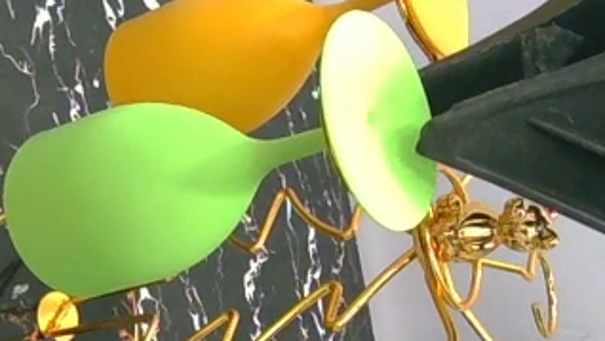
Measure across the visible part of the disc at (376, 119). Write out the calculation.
Actual size ≈ 7.2 cm
Edge pixels: (363, 12), (390, 230)
Apparent size = √((390 - 363)² + (230 - 12)²) = 220 px
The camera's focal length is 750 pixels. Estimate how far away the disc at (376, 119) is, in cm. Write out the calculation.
Distance = focal length × actual size / apparent size = 750 × 7.2 / 220 = 24.5 cm
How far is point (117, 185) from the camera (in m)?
0.294
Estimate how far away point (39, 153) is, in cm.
31.4
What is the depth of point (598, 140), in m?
0.243
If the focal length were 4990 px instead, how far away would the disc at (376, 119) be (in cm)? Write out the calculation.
Distance = focal length × actual size / apparent size = 4990 × 7.2 / 220 = 163.3 cm
